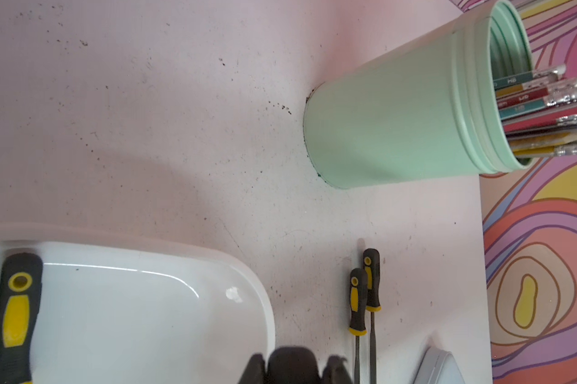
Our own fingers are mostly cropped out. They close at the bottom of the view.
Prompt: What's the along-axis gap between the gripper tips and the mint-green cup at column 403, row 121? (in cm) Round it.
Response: Estimated 15cm.

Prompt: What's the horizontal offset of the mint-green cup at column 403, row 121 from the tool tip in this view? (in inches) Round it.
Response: Probably 3in to the right.

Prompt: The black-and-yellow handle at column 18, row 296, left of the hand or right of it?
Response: Should be left.

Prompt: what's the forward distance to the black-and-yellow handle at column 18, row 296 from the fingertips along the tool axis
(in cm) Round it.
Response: That'd be 5cm.

